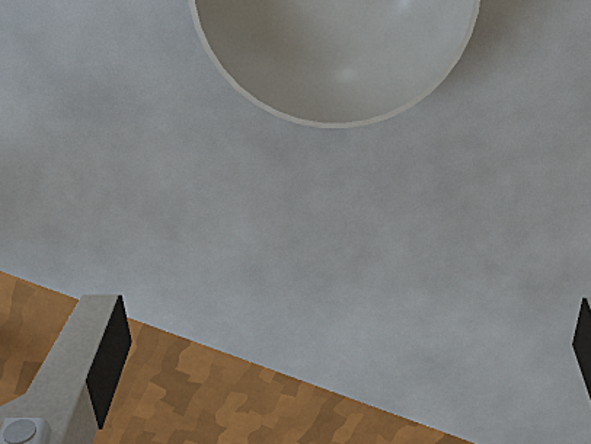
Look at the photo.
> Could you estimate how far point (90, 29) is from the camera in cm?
I'd say 43.5 cm.
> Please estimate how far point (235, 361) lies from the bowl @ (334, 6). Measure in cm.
Around 115.6 cm.
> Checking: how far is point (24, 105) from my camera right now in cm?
It's about 46.1 cm away.
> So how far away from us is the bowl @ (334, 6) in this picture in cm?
Roughly 41.7 cm from the viewpoint.
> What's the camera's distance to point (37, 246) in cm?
The camera is 51.5 cm from point (37, 246).
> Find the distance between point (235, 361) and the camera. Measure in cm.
It's about 150.0 cm away.
